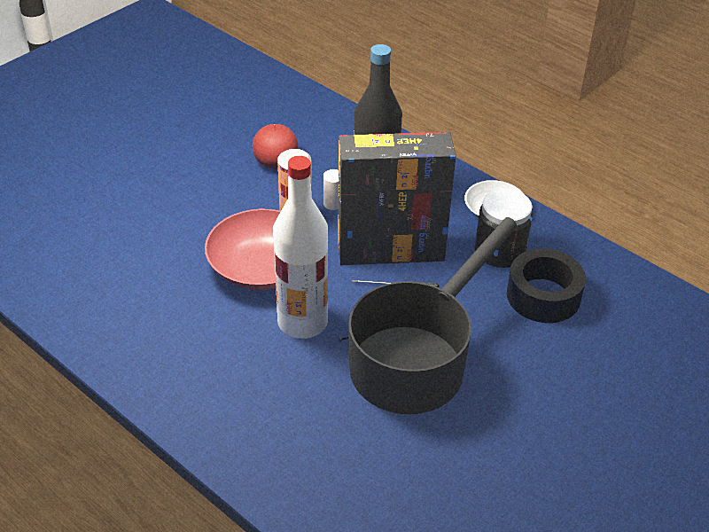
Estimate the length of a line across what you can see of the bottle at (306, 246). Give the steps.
True size ≈ 7.4 cm
Edge pixels: (274, 246), (327, 246)
Size in pixels = 327 - 274 = 53 px
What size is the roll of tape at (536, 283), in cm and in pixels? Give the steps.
True size ≈ 11.0 cm
Edge pixels: (509, 277), (581, 294)
Size in pixels = √((581 - 509)² + (294 - 277)²) = 74 px
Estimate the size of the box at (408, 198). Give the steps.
True size ≈ 17.0 cm
Edge pixels: (338, 198), (450, 198)
Size in pixels = 450 - 338 = 112 px
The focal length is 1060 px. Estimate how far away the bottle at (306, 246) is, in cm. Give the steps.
Depth = focal length · true size / size in pixels = 1060 · 7.4 / 53 = 148.0 cm
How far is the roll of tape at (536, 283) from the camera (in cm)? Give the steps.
Depth = focal length · true size / size in pixels = 1060 · 11.0 / 74 = 157.6 cm
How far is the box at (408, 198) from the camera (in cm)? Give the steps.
Depth = focal length · true size / size in pixels = 1060 · 17.0 / 112 = 160.9 cm
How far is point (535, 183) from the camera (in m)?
2.798
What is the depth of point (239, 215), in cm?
170.8
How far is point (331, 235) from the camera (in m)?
1.740
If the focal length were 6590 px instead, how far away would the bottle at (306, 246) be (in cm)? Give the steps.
Depth = focal length · true size / size in pixels = 6590 · 7.4 / 53 = 920.1 cm
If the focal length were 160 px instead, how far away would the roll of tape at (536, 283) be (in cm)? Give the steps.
Depth = focal length · true size / size in pixels = 160 · 11.0 / 74 = 23.8 cm
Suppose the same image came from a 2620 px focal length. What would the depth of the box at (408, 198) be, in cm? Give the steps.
Depth = focal length · true size / size in pixels = 2620 · 17.0 / 112 = 397.7 cm
